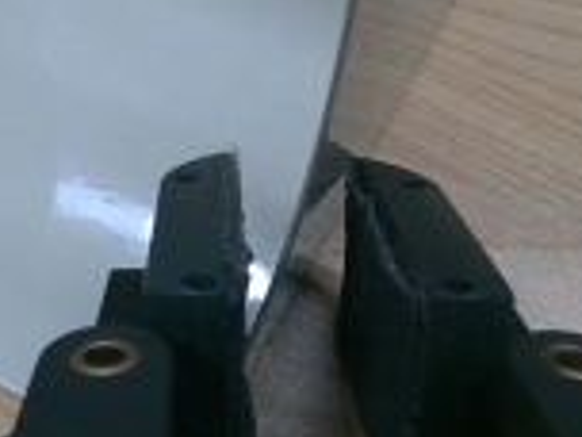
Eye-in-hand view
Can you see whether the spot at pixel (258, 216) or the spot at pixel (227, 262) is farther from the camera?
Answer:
spot at pixel (258, 216)
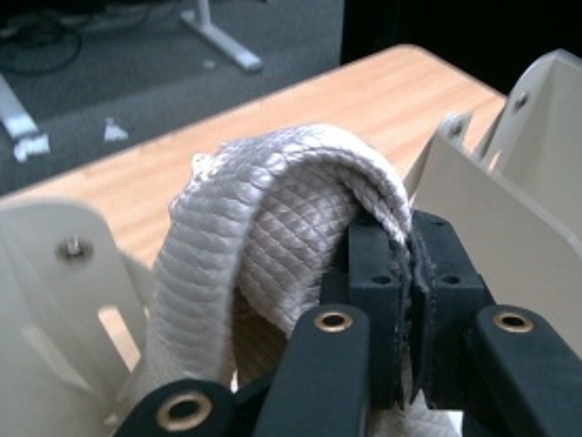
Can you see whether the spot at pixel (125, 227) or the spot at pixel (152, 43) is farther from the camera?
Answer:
spot at pixel (152, 43)
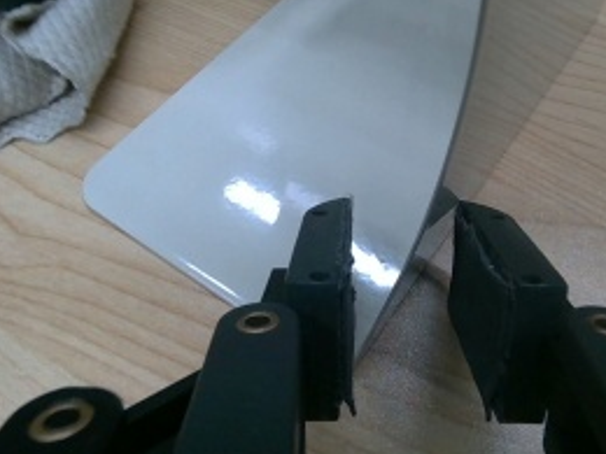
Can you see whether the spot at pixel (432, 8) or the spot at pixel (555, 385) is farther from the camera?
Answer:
spot at pixel (432, 8)
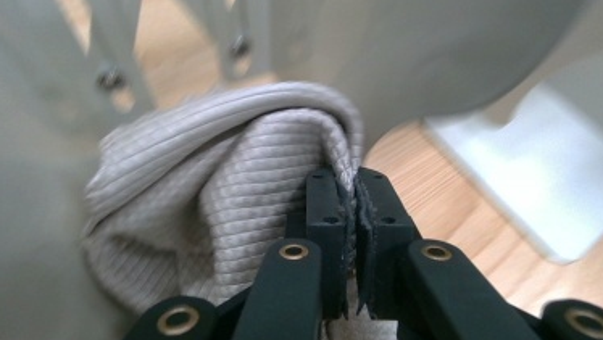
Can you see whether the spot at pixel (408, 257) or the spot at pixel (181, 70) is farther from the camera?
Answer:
spot at pixel (181, 70)
